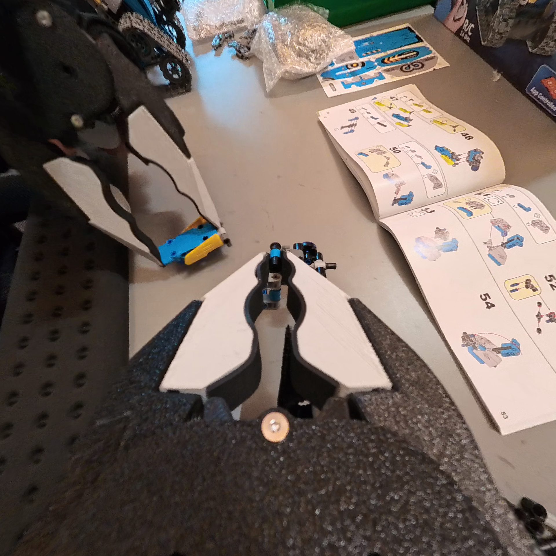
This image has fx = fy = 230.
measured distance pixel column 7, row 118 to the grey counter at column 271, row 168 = 8 inches
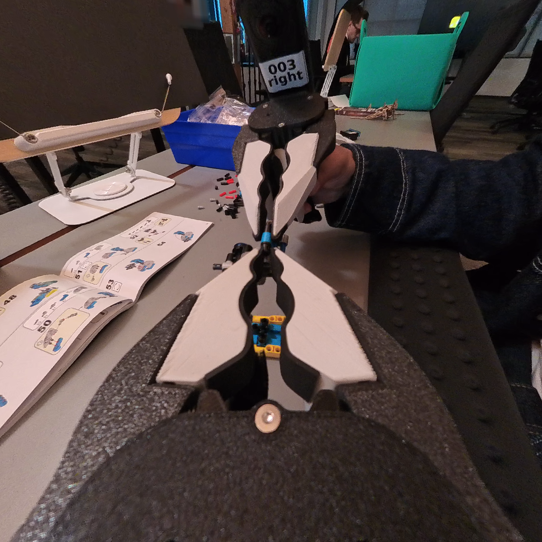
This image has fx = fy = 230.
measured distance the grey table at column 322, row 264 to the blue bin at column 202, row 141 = 17 inches
